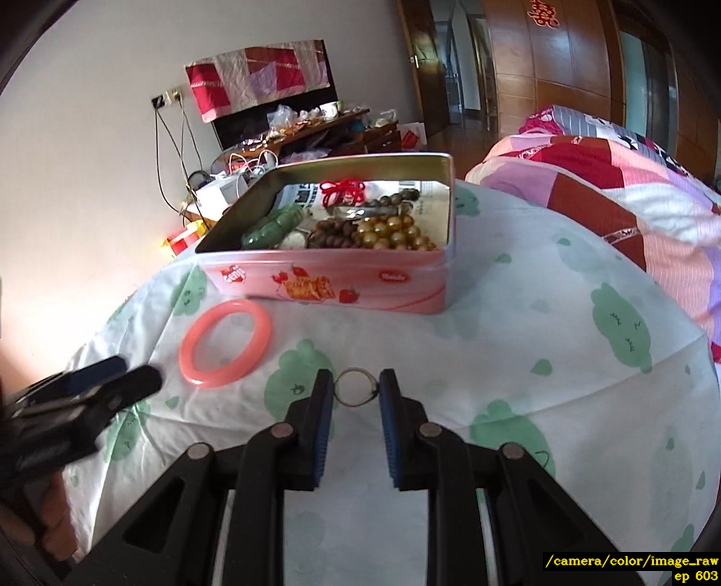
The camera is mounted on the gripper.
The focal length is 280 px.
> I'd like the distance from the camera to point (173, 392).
around 15.9 centimetres
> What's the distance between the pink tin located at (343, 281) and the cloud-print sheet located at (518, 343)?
around 11.1 centimetres
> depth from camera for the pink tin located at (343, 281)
around 16.6 centimetres
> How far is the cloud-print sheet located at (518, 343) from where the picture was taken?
around 13.5 centimetres
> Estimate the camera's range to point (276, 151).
around 106.5 centimetres
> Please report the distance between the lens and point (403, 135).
around 208.4 centimetres
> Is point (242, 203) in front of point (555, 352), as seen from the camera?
no
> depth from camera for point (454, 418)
around 11.8 centimetres
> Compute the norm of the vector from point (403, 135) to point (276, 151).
around 153.8 centimetres
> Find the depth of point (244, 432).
around 13.3 centimetres
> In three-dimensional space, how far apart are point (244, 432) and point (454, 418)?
around 11.0 centimetres
